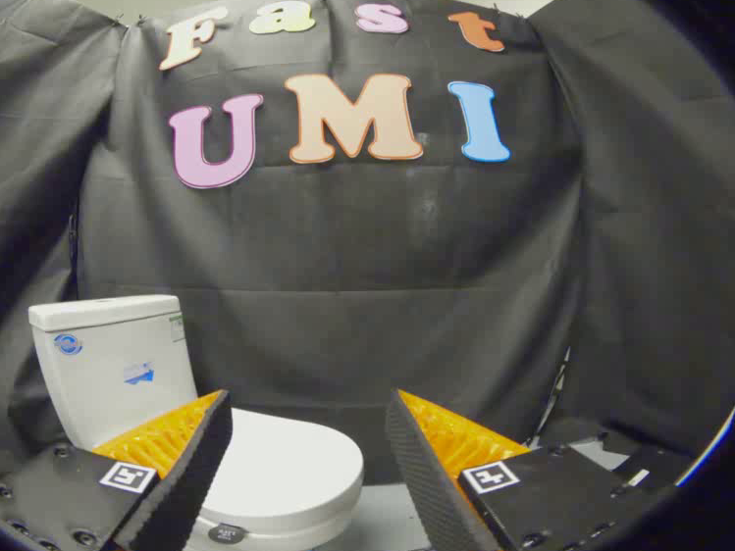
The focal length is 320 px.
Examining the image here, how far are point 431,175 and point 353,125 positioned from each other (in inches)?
9.51

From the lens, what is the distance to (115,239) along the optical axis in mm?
702

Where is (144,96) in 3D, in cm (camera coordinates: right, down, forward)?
(-66.8, -65.8, 67.2)

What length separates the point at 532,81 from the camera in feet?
2.495

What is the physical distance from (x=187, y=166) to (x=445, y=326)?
2.812 ft

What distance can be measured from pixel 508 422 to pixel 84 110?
1753 mm

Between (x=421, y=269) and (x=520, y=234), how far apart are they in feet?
1.033

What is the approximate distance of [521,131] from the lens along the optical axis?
0.778m

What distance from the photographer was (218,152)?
72.8 centimetres

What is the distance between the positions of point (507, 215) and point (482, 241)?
0.380ft

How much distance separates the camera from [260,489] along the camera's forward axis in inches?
12.78

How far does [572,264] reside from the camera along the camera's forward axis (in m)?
0.823

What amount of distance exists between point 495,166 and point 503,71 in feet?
1.341

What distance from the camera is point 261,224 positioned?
0.763 metres

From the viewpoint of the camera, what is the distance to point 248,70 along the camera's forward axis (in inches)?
26.94

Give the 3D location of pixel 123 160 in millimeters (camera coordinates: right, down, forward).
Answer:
(-711, -403, 693)

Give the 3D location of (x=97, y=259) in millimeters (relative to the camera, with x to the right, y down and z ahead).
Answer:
(-781, -54, 697)

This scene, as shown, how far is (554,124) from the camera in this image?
788 millimetres
